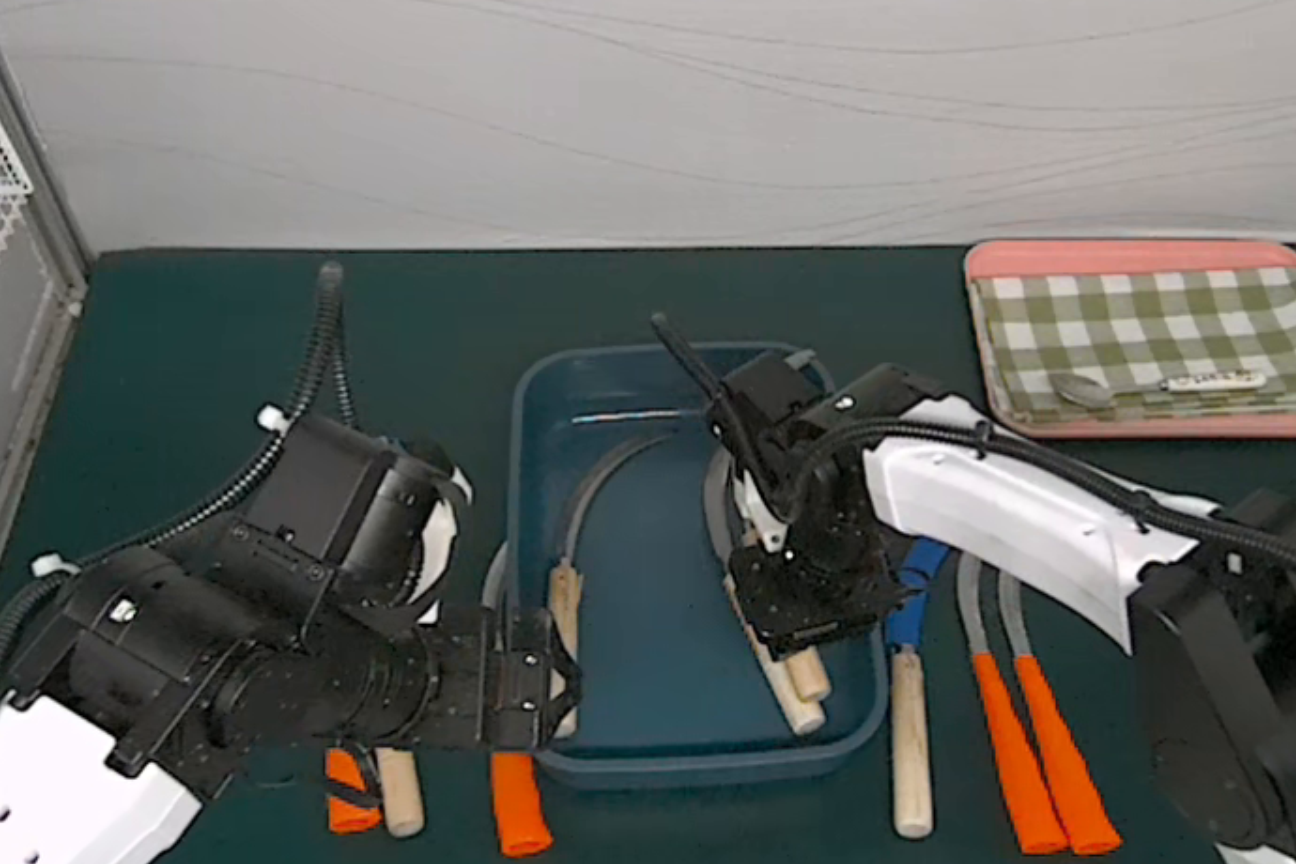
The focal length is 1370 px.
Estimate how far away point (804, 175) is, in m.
1.20
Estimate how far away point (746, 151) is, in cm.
116.7
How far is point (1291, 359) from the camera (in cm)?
115.7
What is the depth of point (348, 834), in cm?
89.1
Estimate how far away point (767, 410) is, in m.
0.80
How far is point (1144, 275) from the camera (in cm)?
121.6
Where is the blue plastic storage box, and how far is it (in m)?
(617, 485), 1.079 m
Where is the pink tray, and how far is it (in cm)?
(988, 260), 121.5 cm
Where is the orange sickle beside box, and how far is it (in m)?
(521, 816), 0.895 m
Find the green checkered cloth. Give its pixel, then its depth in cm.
(1109, 346), 116.8 cm
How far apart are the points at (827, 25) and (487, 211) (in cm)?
34.2
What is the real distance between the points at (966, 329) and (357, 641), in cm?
74.0
